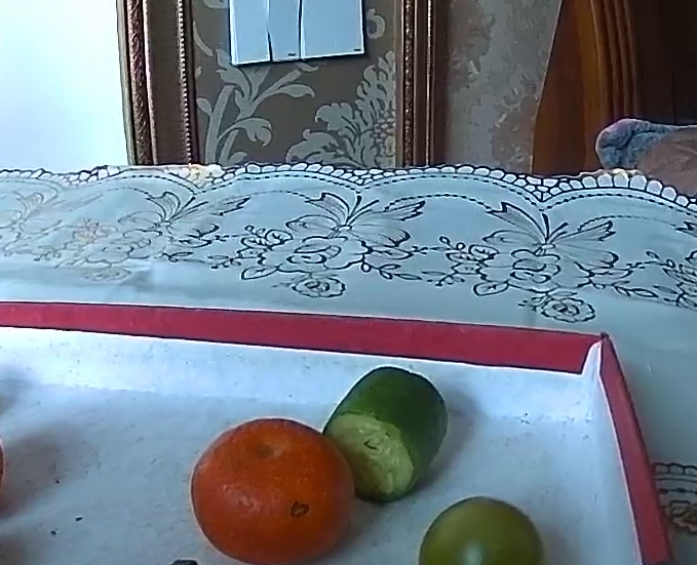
What's the range from the camera to the spot at [610, 10]? Use inches. Roughly is fine. Tell me briefly.
The camera is 41 inches from the spot at [610, 10].
What's the range from the camera to the green fruit at [481, 564]? Use inches. Roughly is fine. Tell me briefly.
The camera is 7 inches from the green fruit at [481, 564].
What's the range from the camera to the spot at [471, 487]? Use inches. Roughly is fine. Tell me briefly.
The camera is 9 inches from the spot at [471, 487].
What's the range from the camera to the spot at [160, 521]? Use inches. Roughly is fine. Tell me briefly.
The camera is 9 inches from the spot at [160, 521].
What's the range from the camera to the spot at [652, 201]? Use inches. Roughly is fine. Tell me briefly.
The camera is 19 inches from the spot at [652, 201].
What's the range from the camera to the spot at [228, 468]? Use inches. Roughly is fine. Tell me briefly.
The camera is 8 inches from the spot at [228, 468].
How much distance separates the camera from the spot at [274, 339]? Use inches. Roughly is fine. Tell me briefly.
Looks like 11 inches.
How far into the scene is the spot at [694, 231], counting from the camera? Use inches. Roughly is fine. Tell me briefly.
18 inches from the camera.
